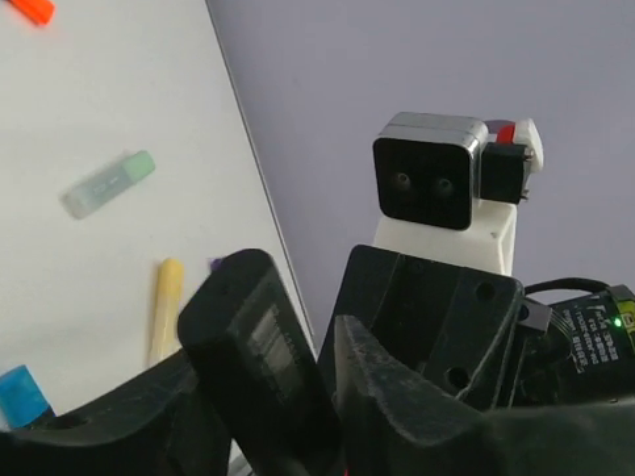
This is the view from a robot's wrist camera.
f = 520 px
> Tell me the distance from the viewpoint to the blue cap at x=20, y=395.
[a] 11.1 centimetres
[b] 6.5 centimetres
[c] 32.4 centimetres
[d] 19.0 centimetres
[c] 32.4 centimetres
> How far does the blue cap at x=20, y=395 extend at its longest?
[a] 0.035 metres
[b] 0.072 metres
[a] 0.035 metres
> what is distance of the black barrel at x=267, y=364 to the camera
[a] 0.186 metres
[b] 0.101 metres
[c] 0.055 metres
[b] 0.101 metres
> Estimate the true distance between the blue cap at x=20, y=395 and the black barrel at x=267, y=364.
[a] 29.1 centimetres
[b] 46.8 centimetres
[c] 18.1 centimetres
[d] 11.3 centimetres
[a] 29.1 centimetres
